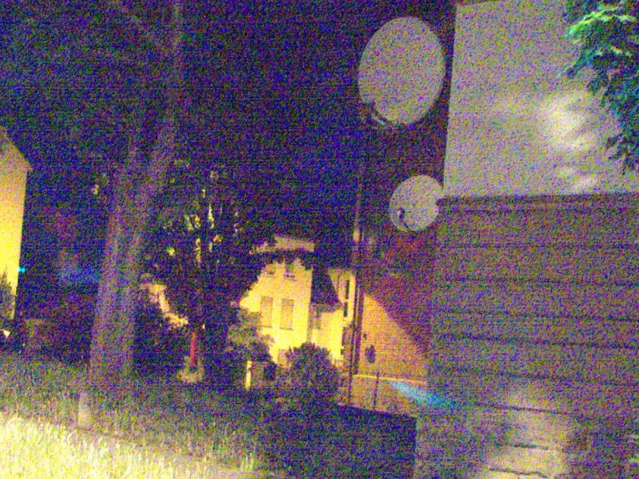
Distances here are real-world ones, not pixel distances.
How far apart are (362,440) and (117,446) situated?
4.28 m

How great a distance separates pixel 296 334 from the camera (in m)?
42.6

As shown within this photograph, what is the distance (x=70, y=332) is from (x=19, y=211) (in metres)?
19.2

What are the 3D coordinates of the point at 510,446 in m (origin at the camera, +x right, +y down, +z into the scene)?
(1.72, 1.85, 7.22)

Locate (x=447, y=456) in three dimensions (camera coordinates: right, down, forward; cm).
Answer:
(120, 200, 735)

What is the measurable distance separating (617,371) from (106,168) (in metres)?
18.9

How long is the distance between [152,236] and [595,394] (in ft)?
23.9

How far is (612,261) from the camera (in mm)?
7248

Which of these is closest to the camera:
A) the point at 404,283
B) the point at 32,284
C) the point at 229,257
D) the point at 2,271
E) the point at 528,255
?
the point at 528,255

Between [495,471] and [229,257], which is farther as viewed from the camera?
[229,257]

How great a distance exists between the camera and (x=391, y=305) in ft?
72.3

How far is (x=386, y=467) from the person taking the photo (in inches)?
383

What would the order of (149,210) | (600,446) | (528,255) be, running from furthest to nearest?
(149,210), (528,255), (600,446)

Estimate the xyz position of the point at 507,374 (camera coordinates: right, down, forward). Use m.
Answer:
(1.71, 1.23, 7.40)

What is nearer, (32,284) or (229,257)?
(229,257)

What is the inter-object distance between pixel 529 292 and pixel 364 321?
51.2ft

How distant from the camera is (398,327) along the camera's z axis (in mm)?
21626

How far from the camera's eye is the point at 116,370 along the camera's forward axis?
11454 millimetres

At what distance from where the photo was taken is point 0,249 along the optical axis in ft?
115

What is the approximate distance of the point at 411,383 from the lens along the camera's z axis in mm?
20704

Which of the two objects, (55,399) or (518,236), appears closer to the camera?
(518,236)

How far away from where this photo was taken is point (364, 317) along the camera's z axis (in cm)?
2292

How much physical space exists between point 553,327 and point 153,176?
648 centimetres
